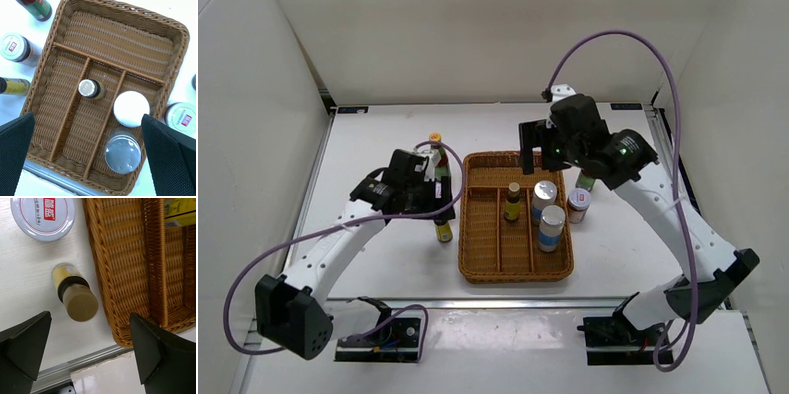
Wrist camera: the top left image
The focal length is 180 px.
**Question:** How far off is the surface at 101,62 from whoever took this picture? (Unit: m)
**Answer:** Approximately 0.397 meters.

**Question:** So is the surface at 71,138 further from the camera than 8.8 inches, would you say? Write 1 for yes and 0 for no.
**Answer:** 1

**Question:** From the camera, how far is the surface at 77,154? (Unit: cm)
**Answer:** It's roughly 45.4 centimeters from the lens.

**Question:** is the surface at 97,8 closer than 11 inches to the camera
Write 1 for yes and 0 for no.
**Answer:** 0

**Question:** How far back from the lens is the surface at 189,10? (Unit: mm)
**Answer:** About 422 millimeters from the camera.

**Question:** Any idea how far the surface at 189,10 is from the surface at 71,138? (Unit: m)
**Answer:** I get 0.419 meters.

